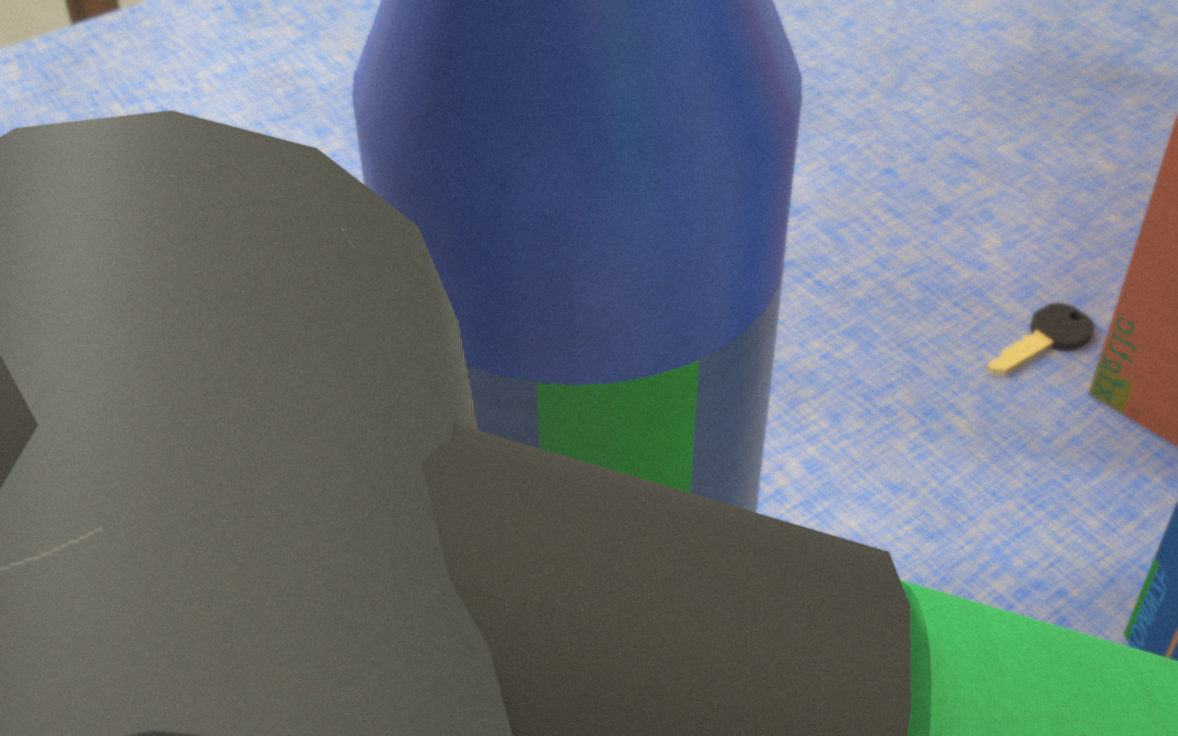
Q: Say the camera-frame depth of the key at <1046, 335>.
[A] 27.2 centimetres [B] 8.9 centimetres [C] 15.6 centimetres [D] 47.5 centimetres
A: D
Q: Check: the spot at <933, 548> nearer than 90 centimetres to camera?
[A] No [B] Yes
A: B
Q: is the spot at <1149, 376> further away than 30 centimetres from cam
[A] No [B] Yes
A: B
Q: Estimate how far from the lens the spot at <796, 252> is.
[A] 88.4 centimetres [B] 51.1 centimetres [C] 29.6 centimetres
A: B
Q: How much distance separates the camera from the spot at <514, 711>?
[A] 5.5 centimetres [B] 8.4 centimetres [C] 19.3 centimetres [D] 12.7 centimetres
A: D
